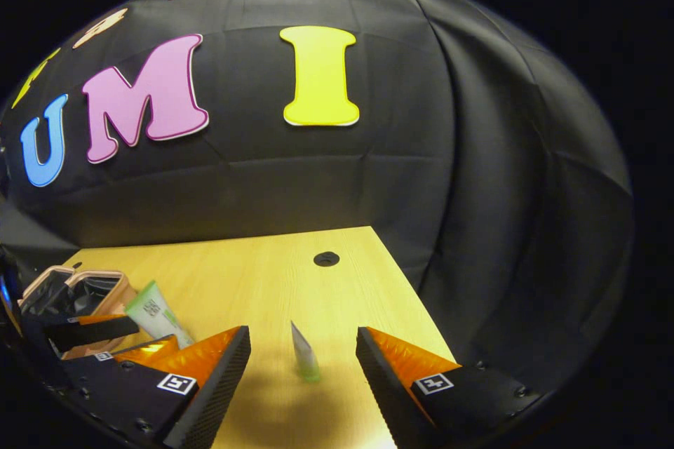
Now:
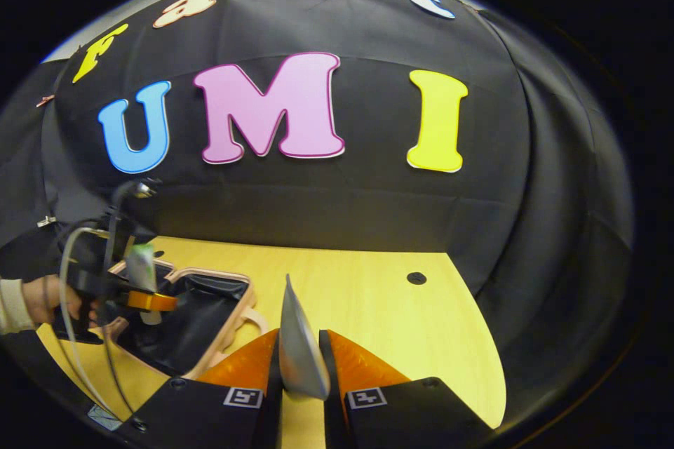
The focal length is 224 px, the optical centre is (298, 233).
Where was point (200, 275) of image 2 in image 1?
[93, 277]
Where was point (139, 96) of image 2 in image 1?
[46, 112]
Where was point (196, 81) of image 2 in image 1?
[84, 88]
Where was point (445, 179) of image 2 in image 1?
[340, 135]
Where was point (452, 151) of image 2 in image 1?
[343, 102]
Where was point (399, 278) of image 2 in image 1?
[303, 261]
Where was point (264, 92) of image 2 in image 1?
[132, 84]
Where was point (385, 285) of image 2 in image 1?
[283, 271]
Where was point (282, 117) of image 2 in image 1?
[147, 103]
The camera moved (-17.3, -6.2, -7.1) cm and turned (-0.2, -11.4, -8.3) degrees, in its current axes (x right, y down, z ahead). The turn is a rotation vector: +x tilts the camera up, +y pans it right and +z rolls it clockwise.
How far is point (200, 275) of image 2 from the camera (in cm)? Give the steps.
In image 1: (93, 277)
Lens distortion: too large to triangulate
Depth by eye ~ 52.6 cm
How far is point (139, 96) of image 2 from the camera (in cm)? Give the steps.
In image 1: (46, 112)
Lens distortion: too large to triangulate
Depth by eye ~ 39.3 cm
